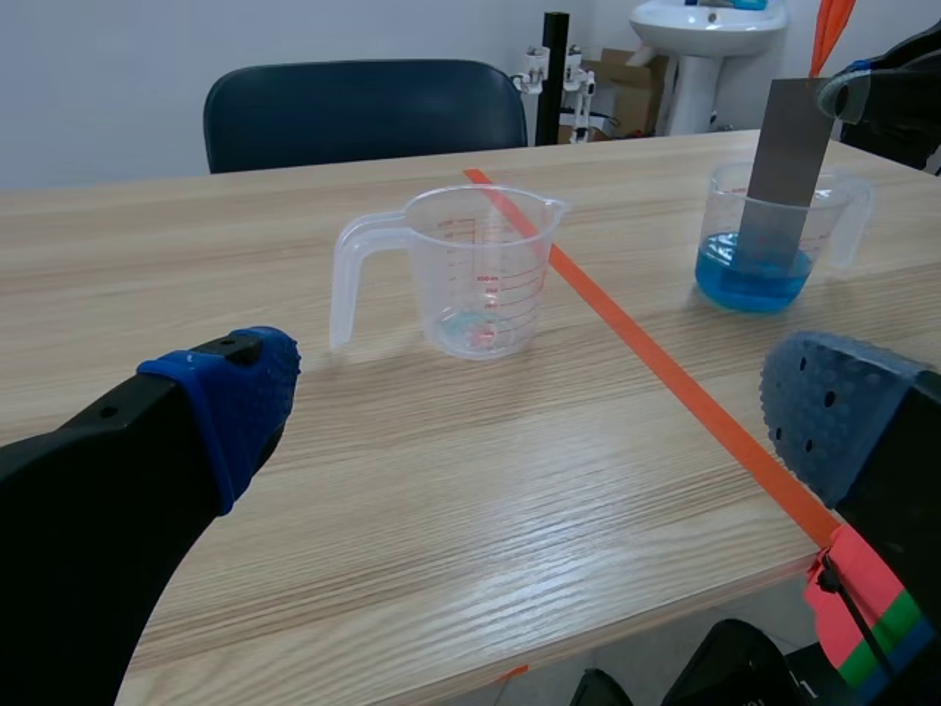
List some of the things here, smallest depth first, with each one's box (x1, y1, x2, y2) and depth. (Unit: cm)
orange tape strip: [465, 169, 840, 547]; 27.1 cm
clear plastic measuring cup: [331, 185, 568, 359]; 30.2 cm
clear plastic measuring cup: [695, 163, 873, 312]; 38.9 cm
dark blue chair: [204, 60, 526, 174]; 75.2 cm
white pedestal sink: [631, 0, 788, 135]; 225.7 cm
cardboard box: [582, 49, 668, 137]; 256.0 cm

